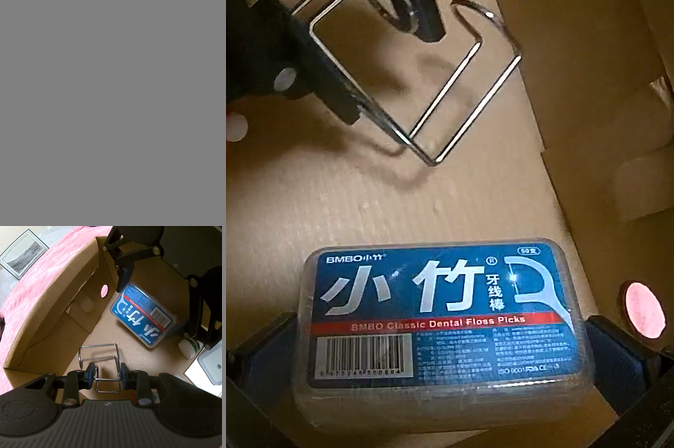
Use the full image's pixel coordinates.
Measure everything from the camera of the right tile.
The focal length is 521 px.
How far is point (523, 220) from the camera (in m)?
0.195
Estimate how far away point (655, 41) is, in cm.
13.4
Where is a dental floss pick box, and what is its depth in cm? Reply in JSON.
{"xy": [442, 316], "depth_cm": 11.4}
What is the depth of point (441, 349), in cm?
10.8
